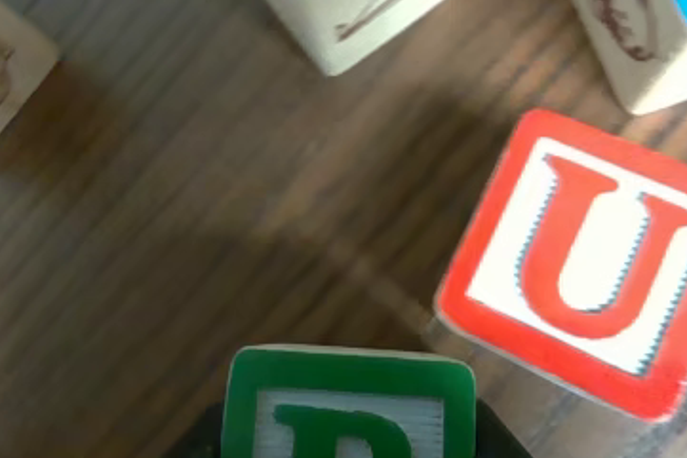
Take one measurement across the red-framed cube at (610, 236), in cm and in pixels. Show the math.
Actual size ≈ 3.0 cm
Endpoints: (547, 374), (650, 152)
Apparent size = √((650 − 547)² + (374 − 152)²) = 245 px
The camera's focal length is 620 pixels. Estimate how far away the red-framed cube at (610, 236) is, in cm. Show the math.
Distance from the camera = focal length × actual size / apparent size = 620 × 3.0 / 245 = 7.6 cm
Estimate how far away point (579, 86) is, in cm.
10.9
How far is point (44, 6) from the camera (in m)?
0.131
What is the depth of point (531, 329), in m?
0.074
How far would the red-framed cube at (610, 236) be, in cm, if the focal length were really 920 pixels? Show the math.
Distance from the camera = focal length × actual size / apparent size = 920 × 3.0 / 245 = 11.3 cm
